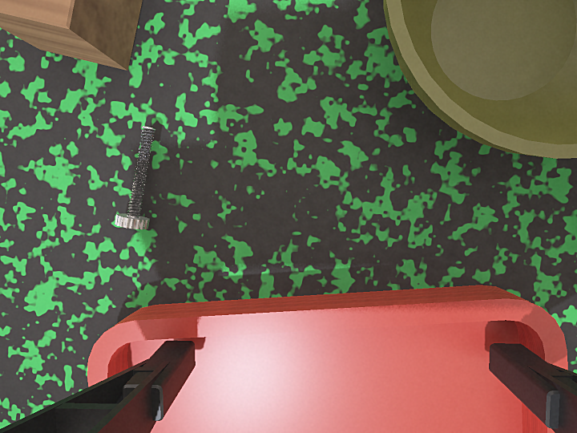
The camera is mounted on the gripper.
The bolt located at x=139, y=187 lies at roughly 10.7 cm from the camera.
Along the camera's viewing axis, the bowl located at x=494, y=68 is 10.3 cm out.
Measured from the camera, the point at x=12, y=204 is 11.5 cm away.
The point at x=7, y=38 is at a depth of 11.2 cm.
